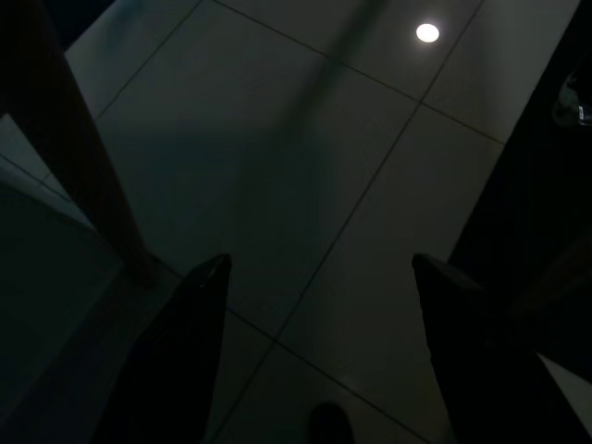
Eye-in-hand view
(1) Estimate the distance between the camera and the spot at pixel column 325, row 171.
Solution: Close to 0.779 m.
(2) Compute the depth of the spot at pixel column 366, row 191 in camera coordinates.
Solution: 0.763 m.
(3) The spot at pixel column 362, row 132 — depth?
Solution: 0.798 m.
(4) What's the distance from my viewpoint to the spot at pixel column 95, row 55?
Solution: The spot at pixel column 95, row 55 sits about 0.870 m away.
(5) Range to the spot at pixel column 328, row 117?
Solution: I'd say 0.810 m.
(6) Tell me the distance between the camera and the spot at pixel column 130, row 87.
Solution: I'd estimate 0.842 m.
